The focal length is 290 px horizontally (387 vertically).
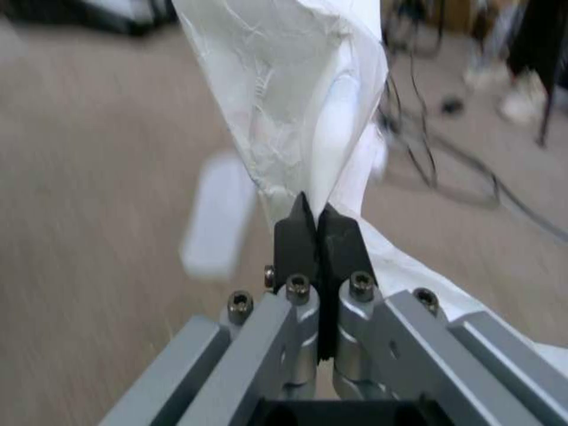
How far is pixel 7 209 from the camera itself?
0.446 metres

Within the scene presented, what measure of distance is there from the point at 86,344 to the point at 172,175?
289 mm

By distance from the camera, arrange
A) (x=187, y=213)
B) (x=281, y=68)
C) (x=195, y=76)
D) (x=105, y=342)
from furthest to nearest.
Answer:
1. (x=195, y=76)
2. (x=187, y=213)
3. (x=105, y=342)
4. (x=281, y=68)

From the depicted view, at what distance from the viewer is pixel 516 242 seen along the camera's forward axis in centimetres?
65.7

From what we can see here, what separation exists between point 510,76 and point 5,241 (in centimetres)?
196.0

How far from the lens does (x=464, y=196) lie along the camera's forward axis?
74.5cm

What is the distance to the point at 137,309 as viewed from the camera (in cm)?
38.1

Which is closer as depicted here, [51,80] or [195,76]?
[51,80]

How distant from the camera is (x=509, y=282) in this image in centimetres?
56.2

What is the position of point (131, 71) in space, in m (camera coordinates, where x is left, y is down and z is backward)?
(0.449, -0.315, -0.840)

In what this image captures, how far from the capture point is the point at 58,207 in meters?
0.467

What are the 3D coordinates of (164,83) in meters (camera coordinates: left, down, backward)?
(0.346, -0.282, -0.825)

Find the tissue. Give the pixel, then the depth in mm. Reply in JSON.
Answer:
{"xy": [296, 89], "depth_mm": 145}

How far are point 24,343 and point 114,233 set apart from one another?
15.5 centimetres

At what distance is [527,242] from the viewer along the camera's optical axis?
0.662 m

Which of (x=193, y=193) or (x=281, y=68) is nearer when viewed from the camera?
(x=281, y=68)

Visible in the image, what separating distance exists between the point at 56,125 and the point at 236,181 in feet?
1.301

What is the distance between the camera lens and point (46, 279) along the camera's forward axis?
38.3 cm
